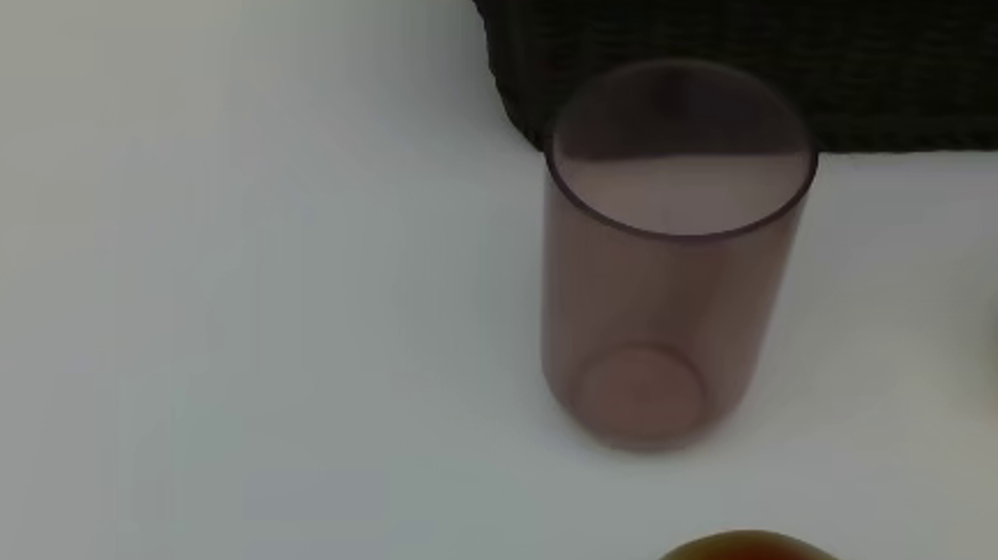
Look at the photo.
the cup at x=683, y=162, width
Around 55 mm, I'd say.
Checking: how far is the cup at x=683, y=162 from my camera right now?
The depth is 344 mm.
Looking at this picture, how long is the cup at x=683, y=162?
Around 95 mm long.
